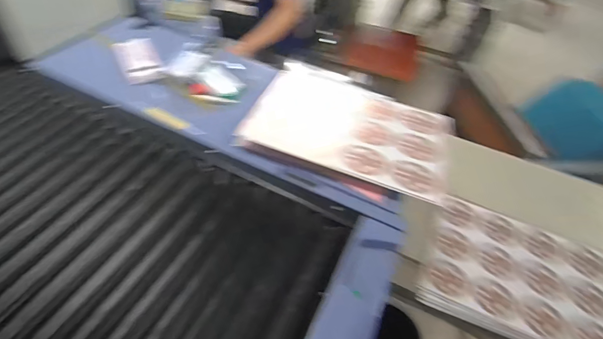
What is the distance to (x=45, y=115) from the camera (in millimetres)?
725

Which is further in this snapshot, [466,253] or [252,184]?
[466,253]

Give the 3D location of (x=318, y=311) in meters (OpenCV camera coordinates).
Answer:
(0.024, 0.218, 0.534)

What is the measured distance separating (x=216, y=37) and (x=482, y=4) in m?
1.82

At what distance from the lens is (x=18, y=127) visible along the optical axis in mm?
692

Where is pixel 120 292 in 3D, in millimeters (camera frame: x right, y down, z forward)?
(-284, 193, 511)

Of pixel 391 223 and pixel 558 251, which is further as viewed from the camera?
pixel 558 251

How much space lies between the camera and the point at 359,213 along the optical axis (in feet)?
2.17

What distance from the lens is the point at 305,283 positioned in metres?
0.55

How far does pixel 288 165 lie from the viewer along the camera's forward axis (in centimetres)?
70.0

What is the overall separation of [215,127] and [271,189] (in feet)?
0.65

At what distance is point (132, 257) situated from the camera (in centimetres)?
54.9

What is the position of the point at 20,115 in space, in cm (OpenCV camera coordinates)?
(-63.3, -12.1, 72.2)

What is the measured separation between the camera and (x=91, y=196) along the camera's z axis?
0.61m

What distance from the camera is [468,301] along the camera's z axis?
2.644ft

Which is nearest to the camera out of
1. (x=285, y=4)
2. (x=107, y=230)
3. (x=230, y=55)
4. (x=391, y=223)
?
(x=107, y=230)

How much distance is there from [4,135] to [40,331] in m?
0.45

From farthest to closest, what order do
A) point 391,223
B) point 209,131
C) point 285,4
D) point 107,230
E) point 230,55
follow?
point 285,4, point 230,55, point 209,131, point 391,223, point 107,230

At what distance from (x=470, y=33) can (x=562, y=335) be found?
2080 mm

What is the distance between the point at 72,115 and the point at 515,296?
1.07 meters

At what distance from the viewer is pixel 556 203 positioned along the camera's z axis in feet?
4.03

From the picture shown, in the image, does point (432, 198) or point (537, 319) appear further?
point (537, 319)

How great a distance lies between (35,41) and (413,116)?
95.6cm
